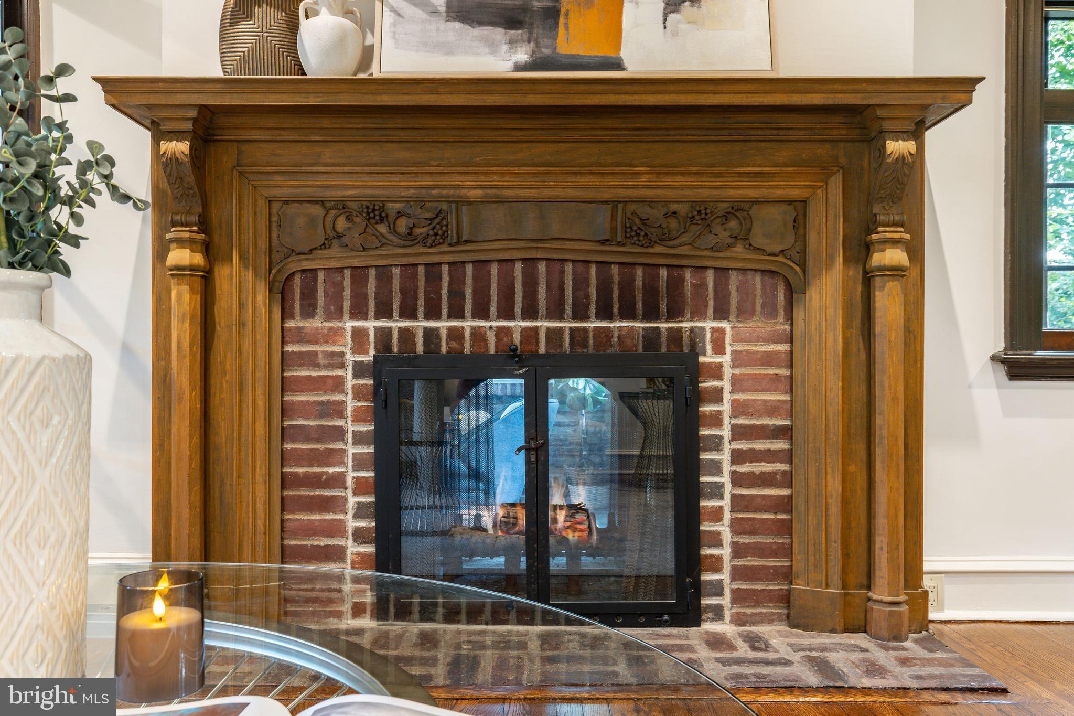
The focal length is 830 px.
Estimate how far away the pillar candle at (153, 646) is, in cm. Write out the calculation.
Endpoints: (161, 602), (161, 702)
Actual size ≈ 10.2 cm
Size in the image = 702 - 602 = 100 px
Depth = focal length × actual size / size in the image = 830 × 10.2 / 100 = 84.7 cm
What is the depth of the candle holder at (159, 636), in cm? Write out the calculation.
Endpoints: (160, 569), (159, 702)
Actual size ≈ 13.5 cm
Size in the image = √((160 - 159)² + (702 - 569)²) = 133 px
Depth = focal length × actual size / size in the image = 830 × 13.5 / 133 = 84.2 cm
